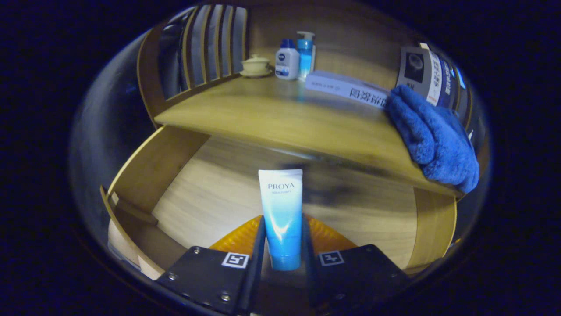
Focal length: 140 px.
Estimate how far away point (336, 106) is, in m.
0.18
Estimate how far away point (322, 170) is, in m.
0.25
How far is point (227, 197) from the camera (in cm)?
20.6
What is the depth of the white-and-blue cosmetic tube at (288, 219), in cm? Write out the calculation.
Real size ≈ 3.5 cm
Edge pixels: (264, 221), (302, 219)
Size in the image = sqrt((302 - 264)^2 + (221 - 219)^2) = 38 px
Depth = focal length * real size / size in the image = 140 * 3.5 / 38 = 12.9 cm
